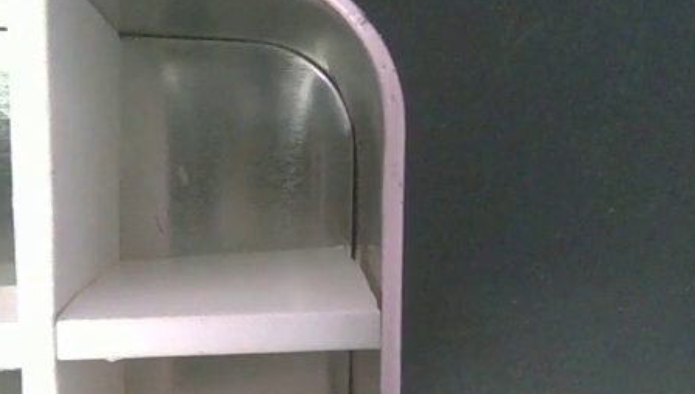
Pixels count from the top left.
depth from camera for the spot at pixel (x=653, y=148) 146 mm
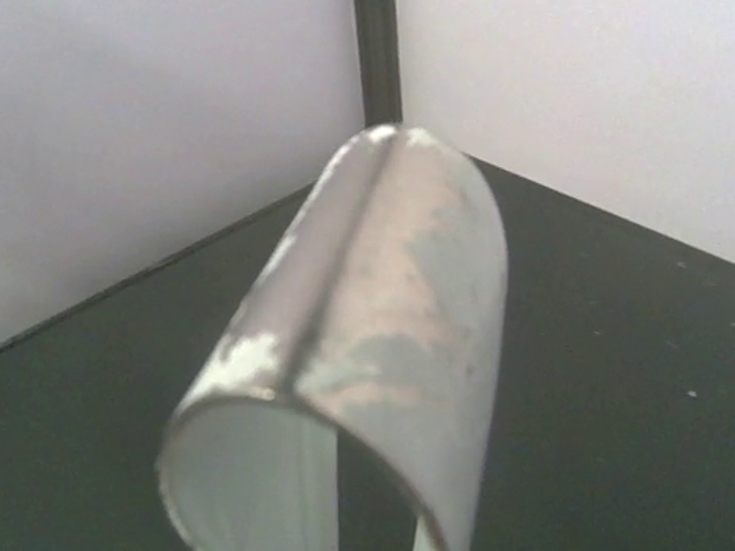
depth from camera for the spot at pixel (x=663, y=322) 445 mm
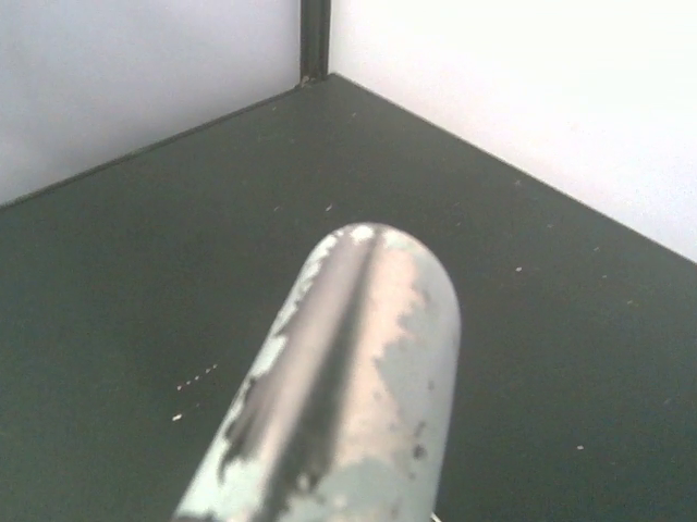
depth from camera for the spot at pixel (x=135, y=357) 315 mm
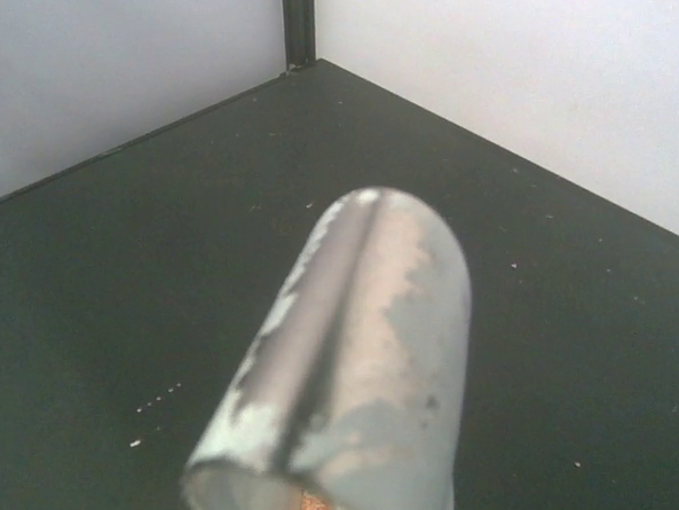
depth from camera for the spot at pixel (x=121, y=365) 317 mm
